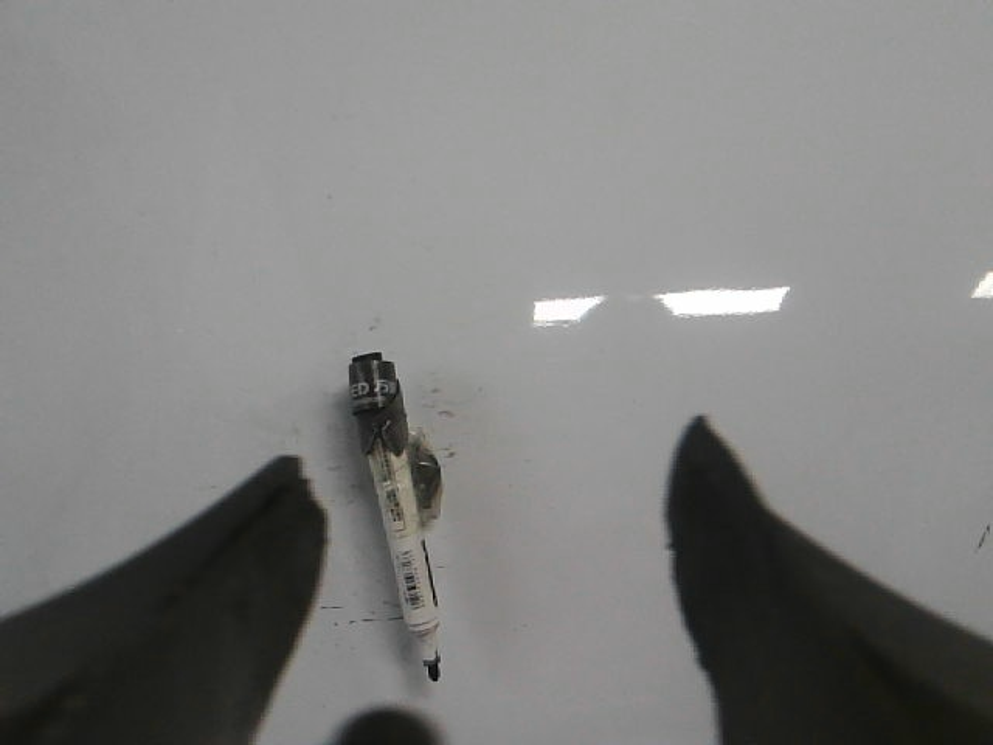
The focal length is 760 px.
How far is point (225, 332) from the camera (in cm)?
33.8
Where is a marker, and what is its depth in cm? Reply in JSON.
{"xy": [405, 466], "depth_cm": 31.8}
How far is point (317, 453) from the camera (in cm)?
33.9
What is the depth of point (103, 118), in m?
0.339
